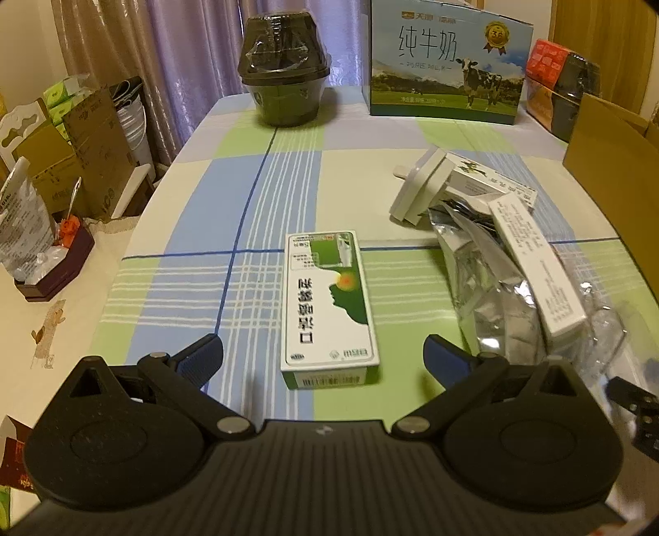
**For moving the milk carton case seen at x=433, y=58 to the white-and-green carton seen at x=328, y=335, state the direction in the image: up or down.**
Down.

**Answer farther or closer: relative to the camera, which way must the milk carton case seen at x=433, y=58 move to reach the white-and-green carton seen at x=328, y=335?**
Closer.

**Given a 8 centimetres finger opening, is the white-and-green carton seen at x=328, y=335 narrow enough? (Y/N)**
Y.

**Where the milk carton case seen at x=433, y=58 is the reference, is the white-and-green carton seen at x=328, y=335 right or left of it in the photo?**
Left.

